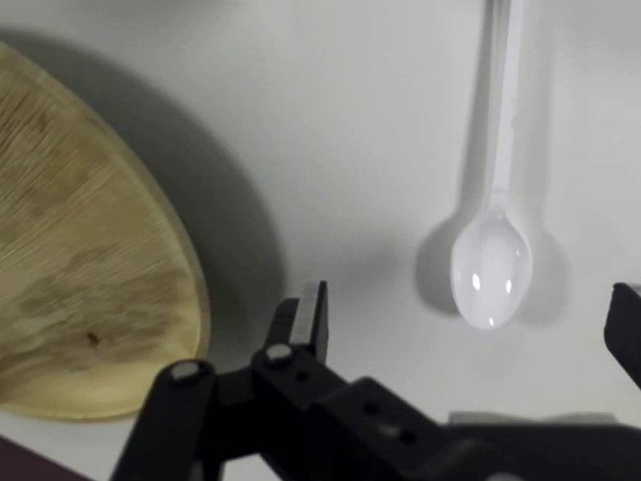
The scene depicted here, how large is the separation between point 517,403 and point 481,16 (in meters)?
0.21

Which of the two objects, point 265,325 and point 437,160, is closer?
point 437,160

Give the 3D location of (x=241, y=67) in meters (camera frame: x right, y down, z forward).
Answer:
(-0.036, -0.079, 0.239)

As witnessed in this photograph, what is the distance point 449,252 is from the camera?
0.26 meters

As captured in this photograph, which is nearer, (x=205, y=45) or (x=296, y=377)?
(x=296, y=377)

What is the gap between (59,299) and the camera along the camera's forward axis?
334 mm

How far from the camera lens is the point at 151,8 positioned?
0.776 ft

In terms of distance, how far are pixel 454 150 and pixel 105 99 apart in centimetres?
17.2

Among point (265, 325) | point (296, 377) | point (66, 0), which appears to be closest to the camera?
point (296, 377)

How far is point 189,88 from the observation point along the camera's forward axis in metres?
0.25

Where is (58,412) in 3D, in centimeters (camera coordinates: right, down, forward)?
(-17.6, 11.6, 36.6)

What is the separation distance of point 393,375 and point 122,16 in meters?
0.24

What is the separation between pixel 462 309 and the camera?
269 mm

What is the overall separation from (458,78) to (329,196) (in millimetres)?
84

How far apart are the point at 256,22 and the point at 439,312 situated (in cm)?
17.1

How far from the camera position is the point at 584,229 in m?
0.23

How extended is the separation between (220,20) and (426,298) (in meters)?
0.17

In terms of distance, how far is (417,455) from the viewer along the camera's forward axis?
0.253ft

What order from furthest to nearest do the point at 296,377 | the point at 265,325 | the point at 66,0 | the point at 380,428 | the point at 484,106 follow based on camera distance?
the point at 265,325, the point at 66,0, the point at 484,106, the point at 296,377, the point at 380,428

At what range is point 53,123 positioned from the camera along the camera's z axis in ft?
0.88

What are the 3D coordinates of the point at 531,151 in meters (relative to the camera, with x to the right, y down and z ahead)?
(0.095, -0.040, 0.223)

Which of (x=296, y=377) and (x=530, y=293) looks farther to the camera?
(x=530, y=293)

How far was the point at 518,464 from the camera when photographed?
0.07 meters
